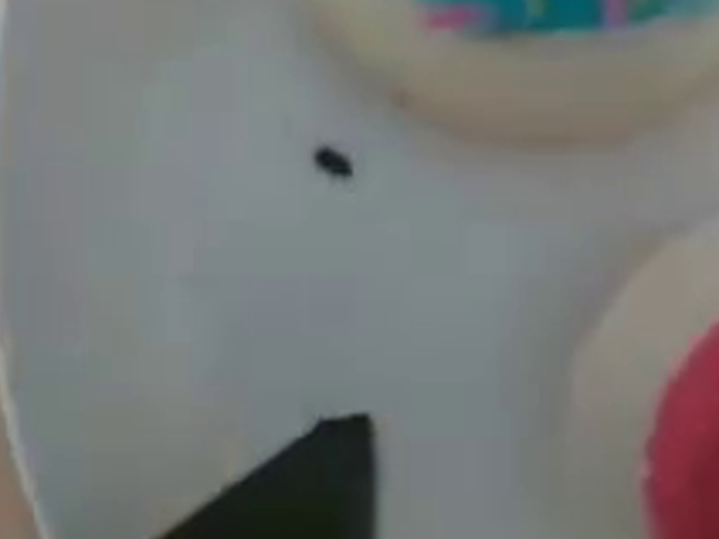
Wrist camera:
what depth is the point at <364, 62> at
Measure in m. 0.107 metres.
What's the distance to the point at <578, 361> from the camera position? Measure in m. 0.112 metres.
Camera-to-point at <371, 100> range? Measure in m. 0.109 metres.
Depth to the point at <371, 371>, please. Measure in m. 0.112 metres.
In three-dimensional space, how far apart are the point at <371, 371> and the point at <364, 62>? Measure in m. 0.031 metres.
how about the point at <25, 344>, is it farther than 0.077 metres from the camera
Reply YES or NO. YES.
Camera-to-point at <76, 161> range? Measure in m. 0.106 metres.
